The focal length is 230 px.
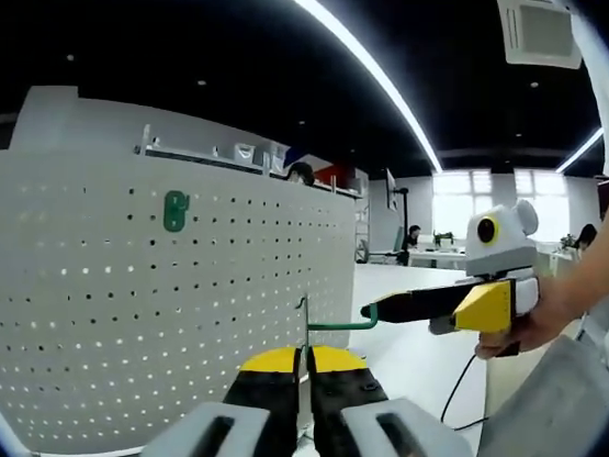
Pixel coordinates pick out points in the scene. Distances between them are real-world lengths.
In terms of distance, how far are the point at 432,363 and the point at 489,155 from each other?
5639 mm

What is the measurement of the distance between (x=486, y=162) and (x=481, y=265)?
6.105 meters

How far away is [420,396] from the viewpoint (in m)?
0.304

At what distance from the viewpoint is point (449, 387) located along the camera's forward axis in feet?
1.010

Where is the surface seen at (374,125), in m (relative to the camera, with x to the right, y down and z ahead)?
(1.162, -1.702, 3.452)

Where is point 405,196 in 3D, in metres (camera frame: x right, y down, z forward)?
(1.024, -0.335, 2.186)

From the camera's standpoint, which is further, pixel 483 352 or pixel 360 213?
pixel 360 213

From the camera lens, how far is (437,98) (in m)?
2.528

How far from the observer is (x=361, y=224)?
4.763 meters

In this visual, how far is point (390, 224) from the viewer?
5179 mm

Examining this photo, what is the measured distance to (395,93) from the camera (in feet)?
7.221

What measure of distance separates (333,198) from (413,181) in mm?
5620

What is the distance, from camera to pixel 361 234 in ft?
15.420

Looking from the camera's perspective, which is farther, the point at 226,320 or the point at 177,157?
the point at 177,157

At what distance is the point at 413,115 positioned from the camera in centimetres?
264.9

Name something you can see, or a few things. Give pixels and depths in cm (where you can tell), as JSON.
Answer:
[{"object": "small green mounting plate", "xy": [175, 210], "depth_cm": 22.3}, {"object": "white pegboard", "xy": [78, 331]}, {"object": "green hook assembly", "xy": [342, 326]}]

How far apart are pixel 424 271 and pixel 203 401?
1761 millimetres

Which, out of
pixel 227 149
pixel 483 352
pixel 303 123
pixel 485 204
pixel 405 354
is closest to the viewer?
pixel 483 352
